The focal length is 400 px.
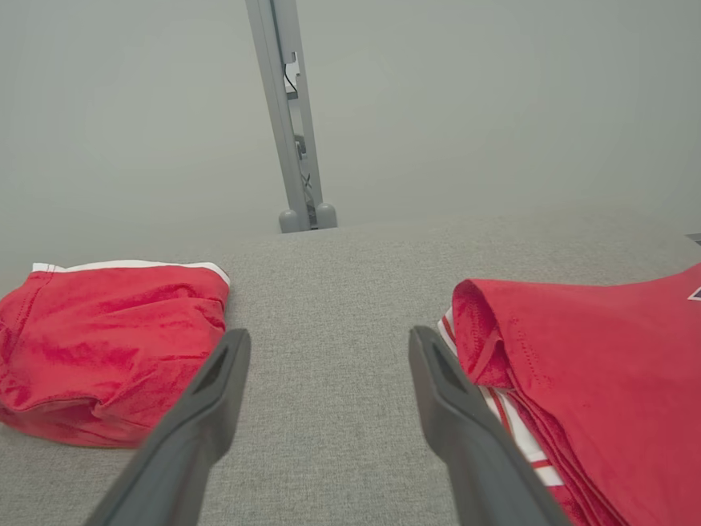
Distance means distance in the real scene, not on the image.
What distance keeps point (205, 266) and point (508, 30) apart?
1.996 ft

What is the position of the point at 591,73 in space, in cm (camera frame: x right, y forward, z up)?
(40.5, 69.2, 32.0)

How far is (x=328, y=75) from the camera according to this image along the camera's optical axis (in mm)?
649

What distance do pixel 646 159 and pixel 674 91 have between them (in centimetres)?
12.9

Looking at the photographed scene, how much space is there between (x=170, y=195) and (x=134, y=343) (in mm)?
567

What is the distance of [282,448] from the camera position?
21.6 cm

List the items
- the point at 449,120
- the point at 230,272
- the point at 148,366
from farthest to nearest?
the point at 449,120, the point at 230,272, the point at 148,366

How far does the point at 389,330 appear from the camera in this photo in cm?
28.6

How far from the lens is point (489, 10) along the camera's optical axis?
0.62 meters

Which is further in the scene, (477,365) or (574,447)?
(477,365)

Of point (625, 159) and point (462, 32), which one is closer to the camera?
point (462, 32)

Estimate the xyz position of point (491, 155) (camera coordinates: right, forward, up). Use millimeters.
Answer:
(260, 761, 200)

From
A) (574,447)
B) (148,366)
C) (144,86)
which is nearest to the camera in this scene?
(574,447)

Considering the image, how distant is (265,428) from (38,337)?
0.16 metres

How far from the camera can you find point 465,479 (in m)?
0.07

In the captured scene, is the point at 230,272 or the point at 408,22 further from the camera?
the point at 408,22

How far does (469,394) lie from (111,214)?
82.0 centimetres

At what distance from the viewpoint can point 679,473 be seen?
0.17m

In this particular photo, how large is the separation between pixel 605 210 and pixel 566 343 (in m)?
0.28

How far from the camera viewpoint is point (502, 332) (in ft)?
0.73

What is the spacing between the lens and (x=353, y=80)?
65.7cm

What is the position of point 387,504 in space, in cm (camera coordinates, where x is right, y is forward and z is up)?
(1.8, 19.2, -11.9)

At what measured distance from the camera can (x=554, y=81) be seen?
0.69 m
